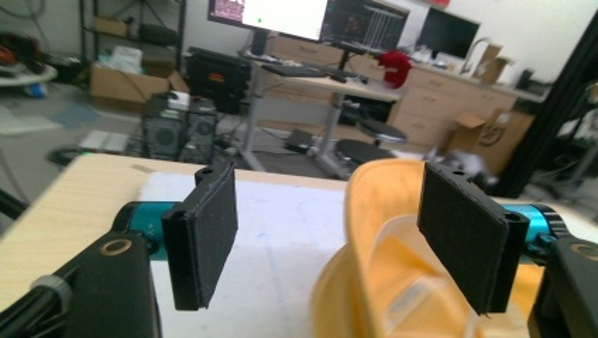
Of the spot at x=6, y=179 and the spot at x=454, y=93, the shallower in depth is the spot at x=6, y=179.
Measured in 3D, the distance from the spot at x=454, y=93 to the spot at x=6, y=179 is 11 feet.
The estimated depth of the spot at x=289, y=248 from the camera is 1 foot.
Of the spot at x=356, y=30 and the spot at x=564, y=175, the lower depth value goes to the spot at x=356, y=30.
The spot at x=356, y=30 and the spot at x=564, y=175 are 10 feet apart.
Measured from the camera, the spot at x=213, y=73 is 9 feet away.
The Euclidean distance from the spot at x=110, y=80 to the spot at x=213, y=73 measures 3 feet.
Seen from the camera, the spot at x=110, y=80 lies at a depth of 7 feet.
